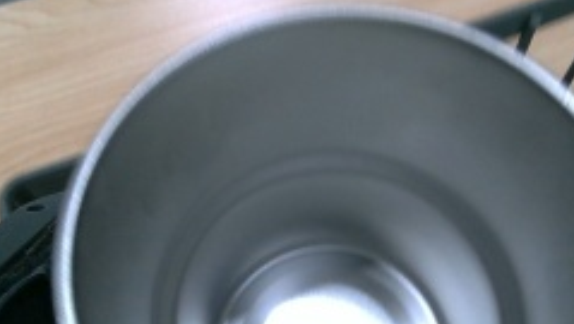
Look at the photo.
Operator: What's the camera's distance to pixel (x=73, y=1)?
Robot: It's about 29.0 cm away.
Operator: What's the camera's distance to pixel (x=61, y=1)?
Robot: It's about 29.1 cm away.
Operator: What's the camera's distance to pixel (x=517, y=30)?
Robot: It's about 13.1 cm away.
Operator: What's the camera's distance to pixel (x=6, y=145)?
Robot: It's about 24.0 cm away.
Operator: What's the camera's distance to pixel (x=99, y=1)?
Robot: It's about 28.9 cm away.
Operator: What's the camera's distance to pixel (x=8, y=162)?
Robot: It's about 23.4 cm away.
